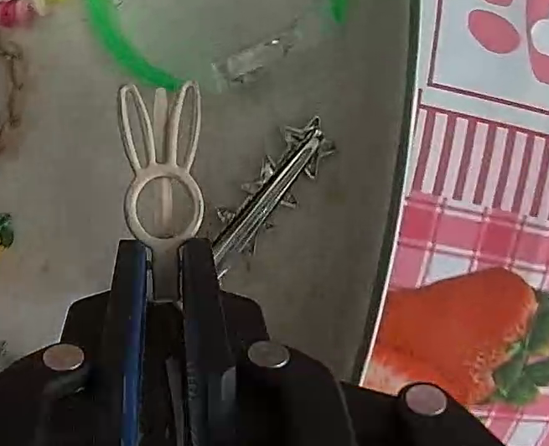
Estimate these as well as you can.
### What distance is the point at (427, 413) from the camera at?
Close to 7.7 cm.

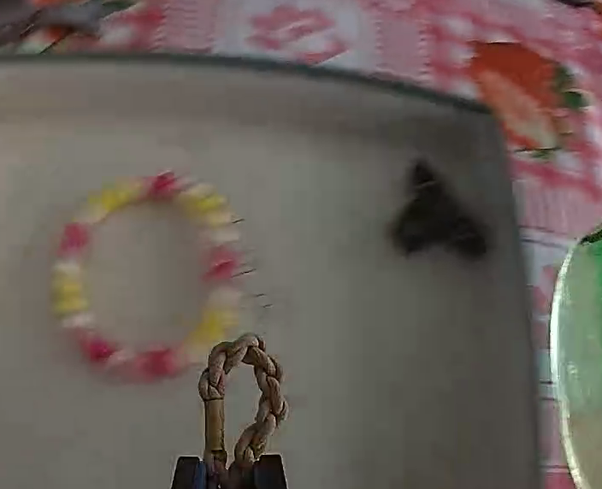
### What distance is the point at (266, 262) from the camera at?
Close to 18.0 cm.

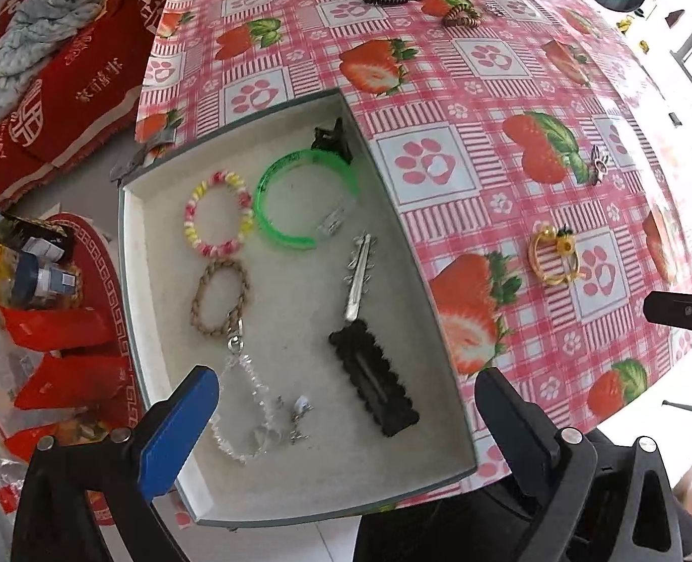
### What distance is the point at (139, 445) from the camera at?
Close to 6.1 cm.

